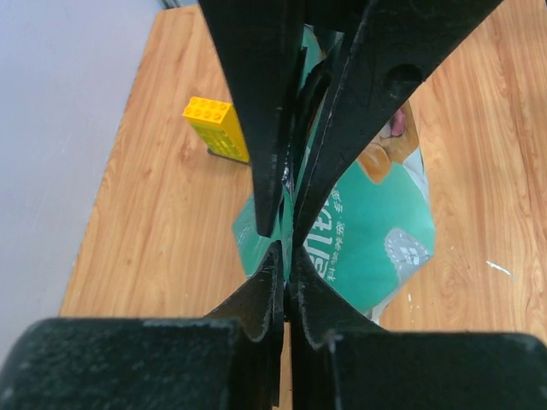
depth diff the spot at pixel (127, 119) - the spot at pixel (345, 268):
20 inches
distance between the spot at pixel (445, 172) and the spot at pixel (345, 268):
14 inches
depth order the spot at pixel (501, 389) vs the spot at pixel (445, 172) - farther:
The spot at pixel (445, 172)
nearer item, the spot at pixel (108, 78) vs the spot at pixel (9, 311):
The spot at pixel (9, 311)
